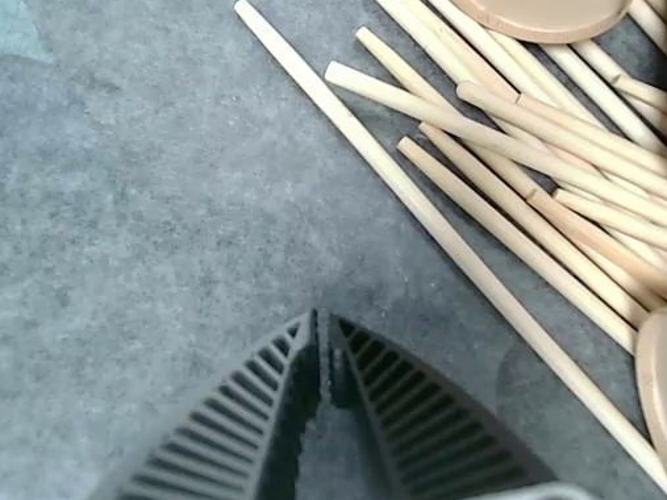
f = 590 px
### If I'm looking through this camera, how far away is the chopsticks at (525, 194)?
roughly 165 millimetres

### If I'm looking through this camera, how far away is point (215, 486)?
roughly 81 millimetres

### If I'm looking through this camera, how far away is point (507, 0)?
roughly 162 millimetres

